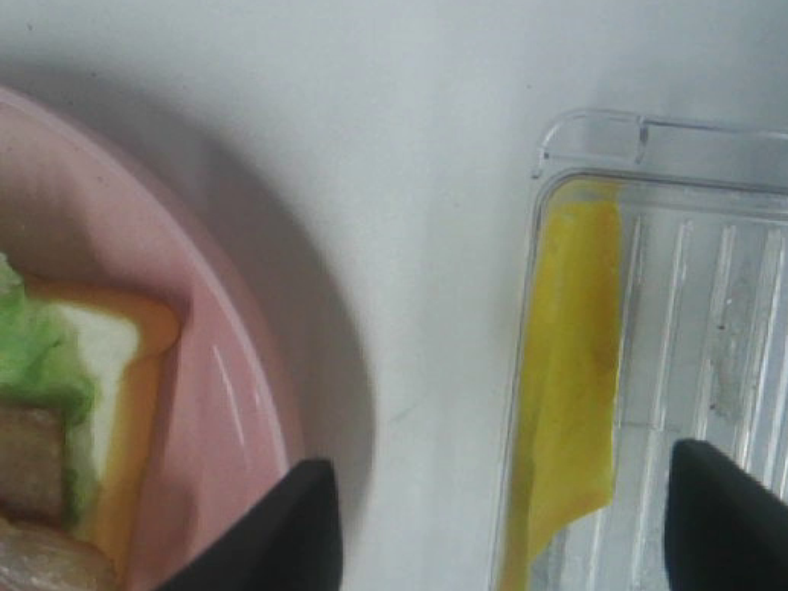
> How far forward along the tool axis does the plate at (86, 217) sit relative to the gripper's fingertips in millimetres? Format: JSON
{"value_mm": 96}
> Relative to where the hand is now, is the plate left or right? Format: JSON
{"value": "left"}
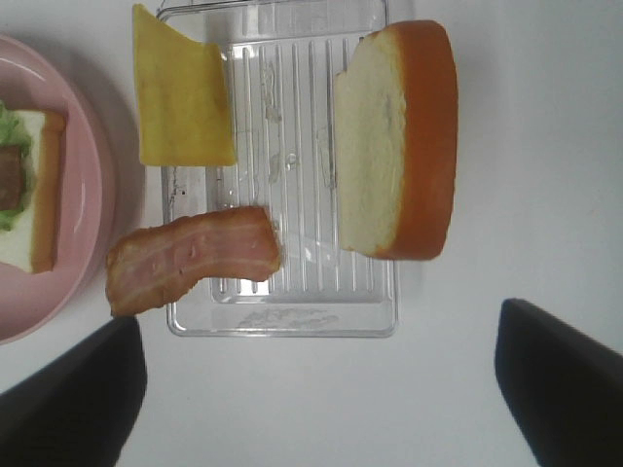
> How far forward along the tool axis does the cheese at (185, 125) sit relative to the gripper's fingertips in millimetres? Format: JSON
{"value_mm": 191}
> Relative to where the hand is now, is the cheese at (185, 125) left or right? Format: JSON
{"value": "left"}
